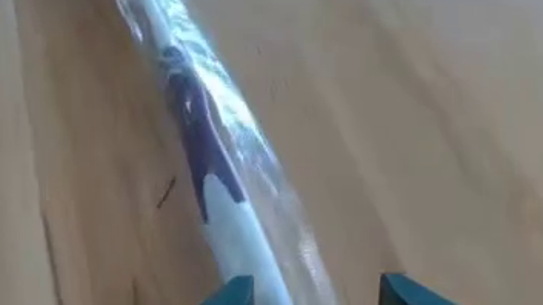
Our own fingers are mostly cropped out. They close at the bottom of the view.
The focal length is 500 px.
does the gripper's pointing line pass within 4 cm of the wrapped toothbrush at (222, 193)
A) Yes
B) No
A) Yes

How far ahead of your fingertips is the wrapped toothbrush at (222, 193), counting only the way the gripper faces?
A) 3.2 cm
B) 1.8 cm
A) 3.2 cm

